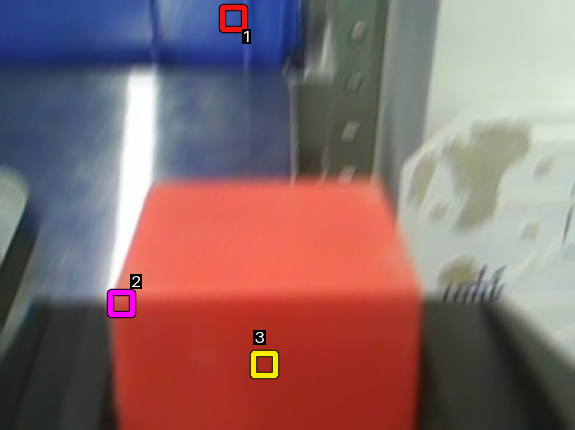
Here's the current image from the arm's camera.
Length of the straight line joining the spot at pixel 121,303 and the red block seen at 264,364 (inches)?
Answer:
0.7 in.
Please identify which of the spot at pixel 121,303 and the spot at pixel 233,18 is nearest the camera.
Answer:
The spot at pixel 121,303.
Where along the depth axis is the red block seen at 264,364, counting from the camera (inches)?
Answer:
3.8 in.
